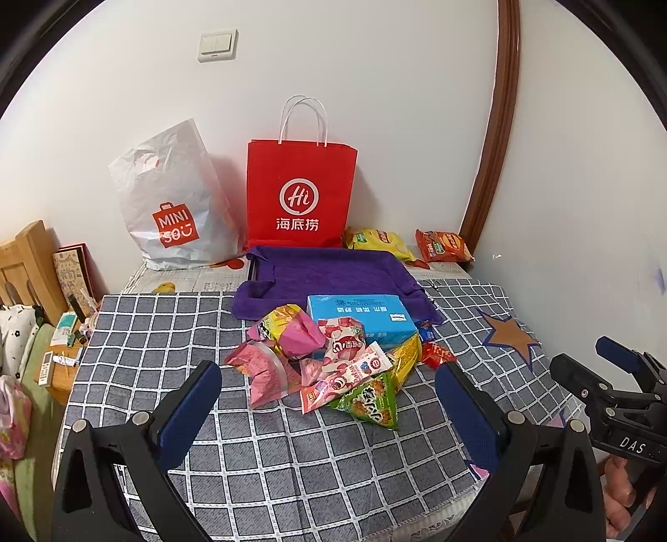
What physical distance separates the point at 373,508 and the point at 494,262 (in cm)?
76.8

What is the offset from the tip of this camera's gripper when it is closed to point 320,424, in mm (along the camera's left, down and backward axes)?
(9, 124, -145)

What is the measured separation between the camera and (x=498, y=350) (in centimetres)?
41.0

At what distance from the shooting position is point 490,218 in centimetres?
69.4

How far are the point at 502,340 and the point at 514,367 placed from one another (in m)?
0.074

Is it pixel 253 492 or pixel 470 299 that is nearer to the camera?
pixel 253 492

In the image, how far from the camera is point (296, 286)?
1.676 ft

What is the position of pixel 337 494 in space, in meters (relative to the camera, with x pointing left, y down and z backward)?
(-0.009, 0.217, -0.209)

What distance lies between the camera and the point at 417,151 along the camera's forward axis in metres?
0.607

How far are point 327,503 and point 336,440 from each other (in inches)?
3.10

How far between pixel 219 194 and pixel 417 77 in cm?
58.1

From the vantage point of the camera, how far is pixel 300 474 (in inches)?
8.77

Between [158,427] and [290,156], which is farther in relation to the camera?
[290,156]

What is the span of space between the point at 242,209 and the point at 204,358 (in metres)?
0.412

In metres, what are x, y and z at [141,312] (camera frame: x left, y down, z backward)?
(0.337, 0.039, -0.371)

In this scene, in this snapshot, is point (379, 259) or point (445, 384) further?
point (379, 259)

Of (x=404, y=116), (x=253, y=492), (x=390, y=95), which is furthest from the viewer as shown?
(x=404, y=116)

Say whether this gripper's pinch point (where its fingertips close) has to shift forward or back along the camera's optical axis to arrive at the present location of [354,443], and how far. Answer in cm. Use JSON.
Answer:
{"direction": "forward", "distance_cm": 12.8}

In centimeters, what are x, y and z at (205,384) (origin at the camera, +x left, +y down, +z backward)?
(4.8, 3.7, -8.7)

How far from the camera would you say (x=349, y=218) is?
696 mm

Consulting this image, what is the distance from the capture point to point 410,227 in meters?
0.756

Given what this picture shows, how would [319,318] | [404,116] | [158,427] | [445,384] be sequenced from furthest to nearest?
1. [404,116]
2. [319,318]
3. [445,384]
4. [158,427]

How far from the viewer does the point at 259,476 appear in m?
0.213

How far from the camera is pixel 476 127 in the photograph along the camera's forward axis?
571 mm

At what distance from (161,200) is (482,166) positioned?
0.886 meters

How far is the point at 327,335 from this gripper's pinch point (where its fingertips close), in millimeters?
200

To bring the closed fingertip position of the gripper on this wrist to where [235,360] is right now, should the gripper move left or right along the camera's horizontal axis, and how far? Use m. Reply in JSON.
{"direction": "left", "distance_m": 0.110}
